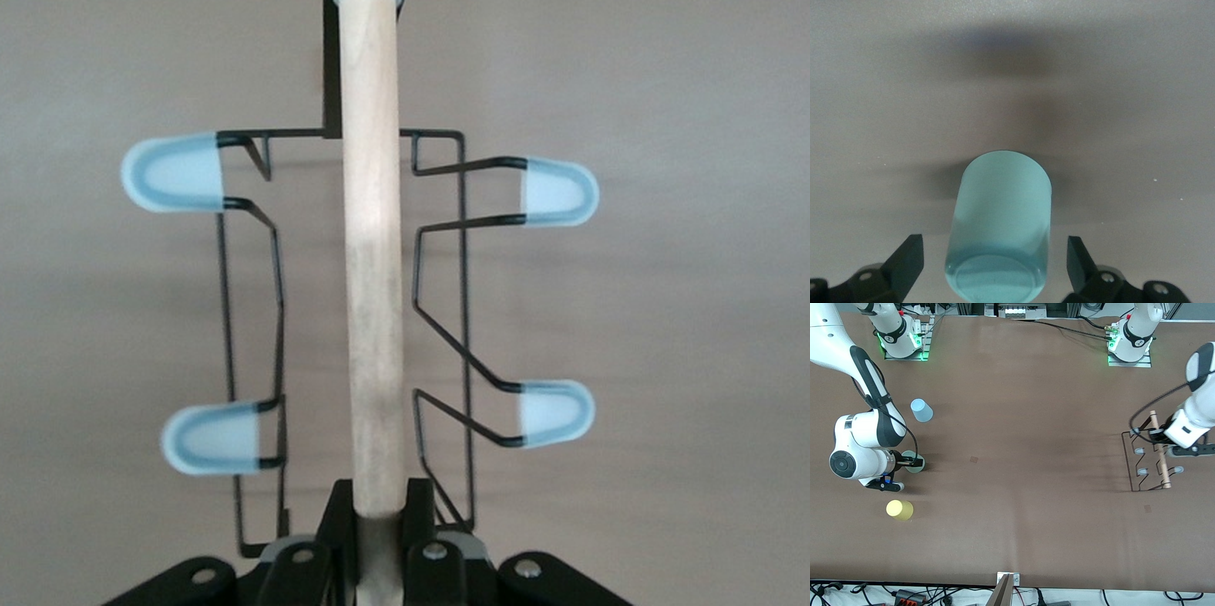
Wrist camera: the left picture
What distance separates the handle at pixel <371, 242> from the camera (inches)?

It's roughly 5.3 in from the lens.

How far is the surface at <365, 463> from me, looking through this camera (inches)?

5.5 in or so.

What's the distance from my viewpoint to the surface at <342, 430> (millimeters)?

The surface at <342, 430> sits about 404 mm away.

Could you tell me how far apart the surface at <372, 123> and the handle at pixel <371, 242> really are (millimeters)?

I'd say 28 mm.

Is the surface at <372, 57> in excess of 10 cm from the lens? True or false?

True.

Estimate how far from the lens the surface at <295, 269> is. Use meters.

Somewhere near 0.388 m.

